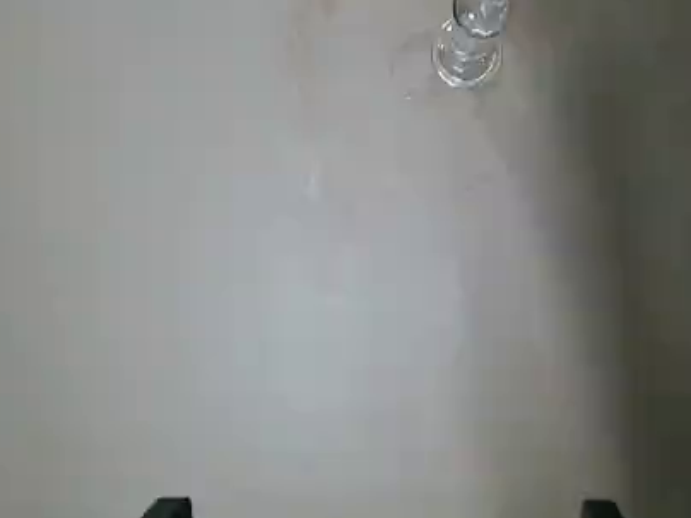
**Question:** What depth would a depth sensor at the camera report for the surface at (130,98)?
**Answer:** 61.3 cm

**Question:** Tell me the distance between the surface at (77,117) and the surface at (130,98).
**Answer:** 5.2 cm

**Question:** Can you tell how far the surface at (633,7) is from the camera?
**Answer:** 53.5 cm

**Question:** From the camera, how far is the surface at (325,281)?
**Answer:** 62.2 cm

